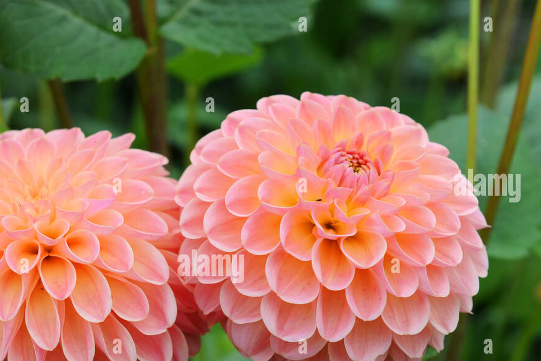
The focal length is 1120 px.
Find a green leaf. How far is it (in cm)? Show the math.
Position in the image: (528, 187)
Edges: (465, 115), (533, 245)
Apparent span = √((533 − 465)² + (245 − 115)²) = 147 px
Real span ≈ 5.6 cm
Distance = focal length × real span ÷ apparent span = 1120 × 5.6 ÷ 147 = 42.7 cm
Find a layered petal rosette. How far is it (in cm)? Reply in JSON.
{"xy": [41, 271], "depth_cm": 33.0}
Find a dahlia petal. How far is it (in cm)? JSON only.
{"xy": [25, 359], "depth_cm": 32.5}
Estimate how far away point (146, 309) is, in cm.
32.5
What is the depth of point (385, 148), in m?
0.339
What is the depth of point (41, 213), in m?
0.337
